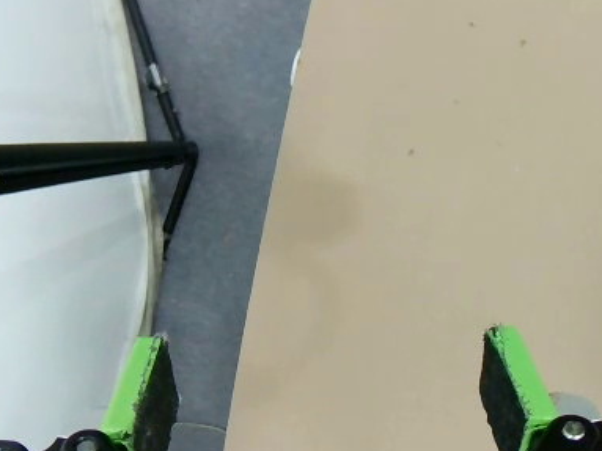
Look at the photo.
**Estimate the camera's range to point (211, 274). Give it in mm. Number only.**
1398

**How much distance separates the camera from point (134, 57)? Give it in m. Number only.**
1.351

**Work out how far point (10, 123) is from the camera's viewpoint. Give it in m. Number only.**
0.917

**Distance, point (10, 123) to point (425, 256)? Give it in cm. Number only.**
84.9

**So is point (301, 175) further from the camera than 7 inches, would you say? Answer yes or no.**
yes

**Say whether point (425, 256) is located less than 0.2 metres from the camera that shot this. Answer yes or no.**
no

